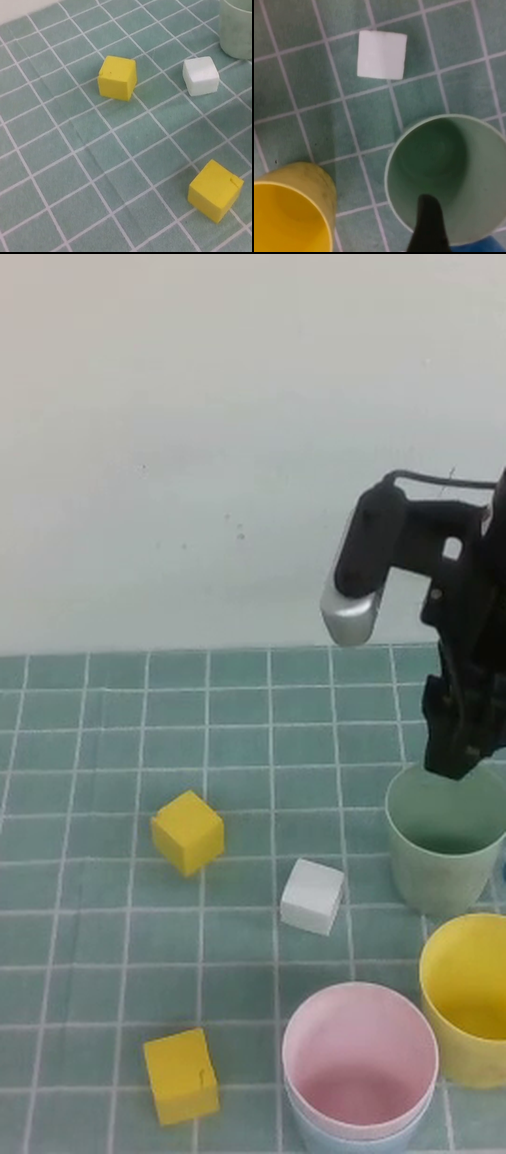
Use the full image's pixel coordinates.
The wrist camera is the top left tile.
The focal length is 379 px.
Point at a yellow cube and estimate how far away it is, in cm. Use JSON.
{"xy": [216, 189], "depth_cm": 33.8}
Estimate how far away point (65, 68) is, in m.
0.495
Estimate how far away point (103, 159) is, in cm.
40.6
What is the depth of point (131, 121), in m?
0.437
